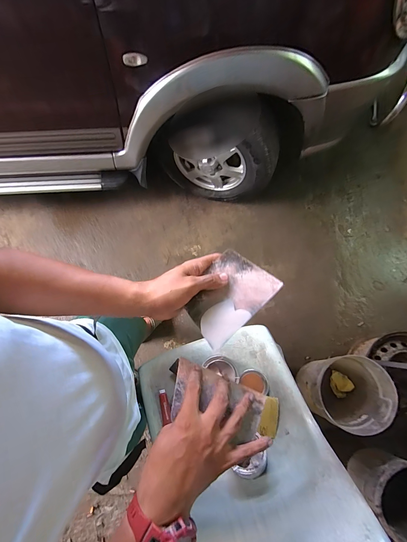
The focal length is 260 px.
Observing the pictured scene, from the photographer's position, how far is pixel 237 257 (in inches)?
16.54

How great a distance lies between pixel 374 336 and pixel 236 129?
125.1cm

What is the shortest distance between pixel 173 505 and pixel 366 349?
1396 mm

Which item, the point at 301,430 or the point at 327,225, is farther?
the point at 327,225

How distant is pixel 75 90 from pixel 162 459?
162.1 centimetres

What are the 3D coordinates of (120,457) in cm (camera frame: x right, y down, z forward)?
(-18.8, 42.3, 52.1)

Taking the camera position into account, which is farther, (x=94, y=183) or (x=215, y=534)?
(x=94, y=183)

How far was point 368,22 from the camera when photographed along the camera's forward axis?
4.486ft

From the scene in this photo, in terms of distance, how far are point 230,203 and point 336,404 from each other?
123.2 cm

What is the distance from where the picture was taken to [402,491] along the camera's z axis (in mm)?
1062

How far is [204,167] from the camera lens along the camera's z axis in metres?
1.472

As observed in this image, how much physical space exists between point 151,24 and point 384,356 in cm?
171.2

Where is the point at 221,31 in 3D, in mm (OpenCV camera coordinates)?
(52, -933, 1189)

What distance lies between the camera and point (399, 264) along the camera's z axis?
1.604 m

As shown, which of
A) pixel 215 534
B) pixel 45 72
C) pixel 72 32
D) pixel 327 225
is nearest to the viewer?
pixel 215 534

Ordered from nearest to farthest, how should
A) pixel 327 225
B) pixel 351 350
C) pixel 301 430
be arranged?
1. pixel 301 430
2. pixel 351 350
3. pixel 327 225

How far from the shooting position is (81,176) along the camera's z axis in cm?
138.3

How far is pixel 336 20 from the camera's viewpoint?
4.462 feet

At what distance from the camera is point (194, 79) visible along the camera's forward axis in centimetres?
98.2

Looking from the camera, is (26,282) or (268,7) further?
(268,7)

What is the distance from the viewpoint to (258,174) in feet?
4.501

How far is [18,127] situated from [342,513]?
60.72 inches

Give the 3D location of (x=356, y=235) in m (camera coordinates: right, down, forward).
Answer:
(0.869, -0.175, 1.669)
